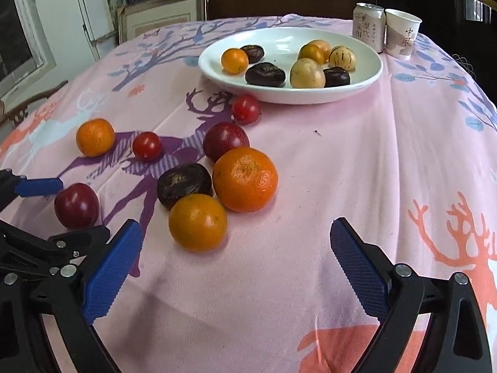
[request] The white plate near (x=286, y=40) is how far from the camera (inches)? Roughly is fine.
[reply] 15 in.
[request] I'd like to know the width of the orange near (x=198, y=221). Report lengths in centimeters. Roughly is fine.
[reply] 4 cm.
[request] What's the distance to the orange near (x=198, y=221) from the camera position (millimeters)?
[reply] 135 mm.
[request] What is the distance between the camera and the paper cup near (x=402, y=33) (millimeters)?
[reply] 301 mm.
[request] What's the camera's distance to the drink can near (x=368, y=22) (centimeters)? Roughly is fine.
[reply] 32 cm.
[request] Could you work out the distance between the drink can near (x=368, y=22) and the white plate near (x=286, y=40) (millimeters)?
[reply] 157 mm.
